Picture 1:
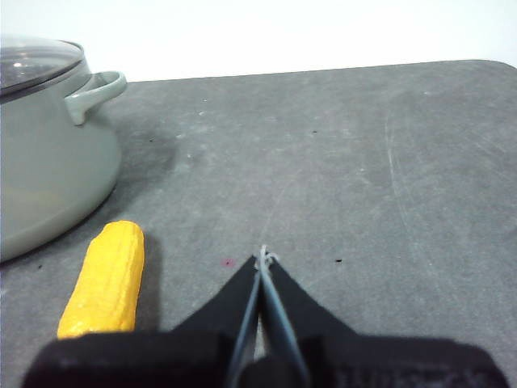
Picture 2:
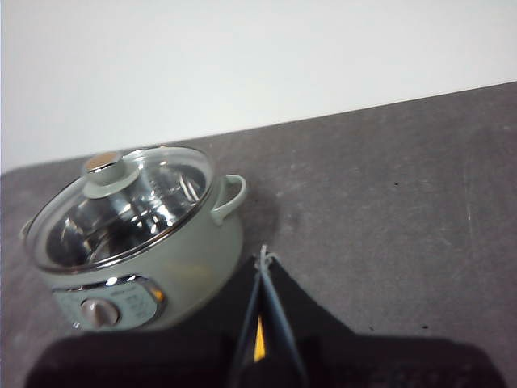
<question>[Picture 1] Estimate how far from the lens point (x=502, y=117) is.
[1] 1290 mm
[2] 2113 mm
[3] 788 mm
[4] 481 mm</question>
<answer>[4] 481 mm</answer>
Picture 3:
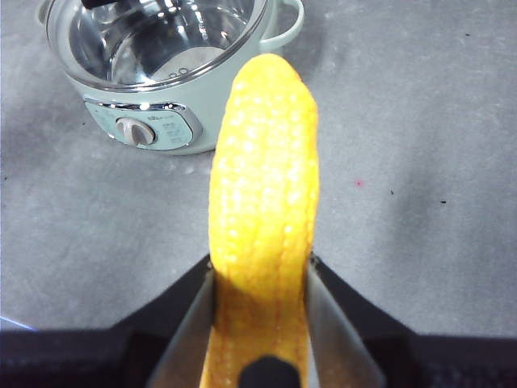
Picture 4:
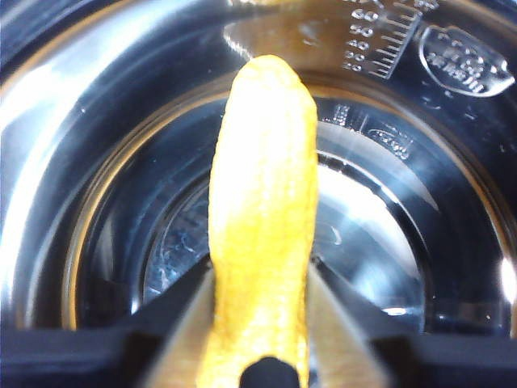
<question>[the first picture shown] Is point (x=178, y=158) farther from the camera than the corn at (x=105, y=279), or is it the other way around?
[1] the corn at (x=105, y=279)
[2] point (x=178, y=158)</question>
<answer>[2] point (x=178, y=158)</answer>
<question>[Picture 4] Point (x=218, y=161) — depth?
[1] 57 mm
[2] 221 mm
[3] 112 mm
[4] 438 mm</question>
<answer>[3] 112 mm</answer>
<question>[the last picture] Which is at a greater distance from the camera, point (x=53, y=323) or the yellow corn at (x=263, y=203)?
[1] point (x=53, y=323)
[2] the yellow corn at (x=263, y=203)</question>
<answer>[1] point (x=53, y=323)</answer>
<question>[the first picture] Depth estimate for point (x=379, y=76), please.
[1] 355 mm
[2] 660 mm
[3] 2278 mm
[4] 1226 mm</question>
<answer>[2] 660 mm</answer>
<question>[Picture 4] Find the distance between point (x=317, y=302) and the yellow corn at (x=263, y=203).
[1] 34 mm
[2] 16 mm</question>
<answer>[1] 34 mm</answer>
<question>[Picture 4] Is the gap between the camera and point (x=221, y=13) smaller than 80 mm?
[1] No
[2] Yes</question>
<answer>[1] No</answer>
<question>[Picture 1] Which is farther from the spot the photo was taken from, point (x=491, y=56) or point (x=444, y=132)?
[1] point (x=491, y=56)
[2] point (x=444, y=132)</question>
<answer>[1] point (x=491, y=56)</answer>
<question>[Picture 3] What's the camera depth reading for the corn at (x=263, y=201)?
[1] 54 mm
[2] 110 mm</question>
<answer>[2] 110 mm</answer>
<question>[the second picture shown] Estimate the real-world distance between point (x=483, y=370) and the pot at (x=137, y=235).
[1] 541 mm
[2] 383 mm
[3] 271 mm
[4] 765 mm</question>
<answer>[1] 541 mm</answer>
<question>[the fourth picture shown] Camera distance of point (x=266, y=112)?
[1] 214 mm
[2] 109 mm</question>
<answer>[2] 109 mm</answer>
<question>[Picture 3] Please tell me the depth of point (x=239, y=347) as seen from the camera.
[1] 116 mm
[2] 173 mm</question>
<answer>[1] 116 mm</answer>
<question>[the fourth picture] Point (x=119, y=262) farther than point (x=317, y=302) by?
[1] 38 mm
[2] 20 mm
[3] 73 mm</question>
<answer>[3] 73 mm</answer>
